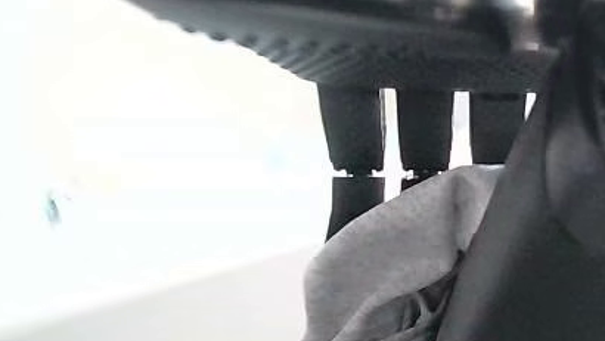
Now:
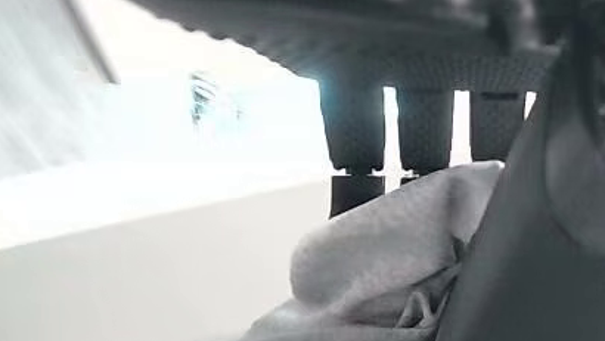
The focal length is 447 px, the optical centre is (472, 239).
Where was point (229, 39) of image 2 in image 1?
on the gripper
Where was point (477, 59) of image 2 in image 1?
on the gripper
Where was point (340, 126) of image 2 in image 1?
on the gripper
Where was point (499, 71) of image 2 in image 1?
on the gripper
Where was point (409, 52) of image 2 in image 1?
on the gripper
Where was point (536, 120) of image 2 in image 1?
on the gripper
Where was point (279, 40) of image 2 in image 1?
on the gripper
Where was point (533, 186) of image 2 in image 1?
on the gripper
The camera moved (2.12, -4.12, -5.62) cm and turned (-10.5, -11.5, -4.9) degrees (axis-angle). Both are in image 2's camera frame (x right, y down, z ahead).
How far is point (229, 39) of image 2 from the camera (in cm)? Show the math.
Same point in image 1: it moves with the camera, so can't triangulate
Estimated depth: about 6.2 cm
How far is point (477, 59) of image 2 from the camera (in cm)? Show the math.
Same point in image 1: it moves with the camera, so can't triangulate
Estimated depth: about 6.6 cm
